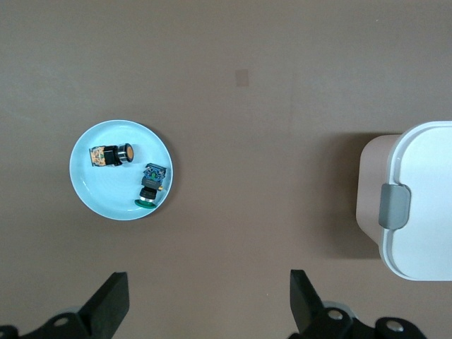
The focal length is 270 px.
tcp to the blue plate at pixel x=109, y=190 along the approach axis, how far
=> 353 millimetres
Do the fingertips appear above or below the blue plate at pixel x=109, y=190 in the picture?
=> below
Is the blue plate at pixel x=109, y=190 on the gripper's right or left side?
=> left
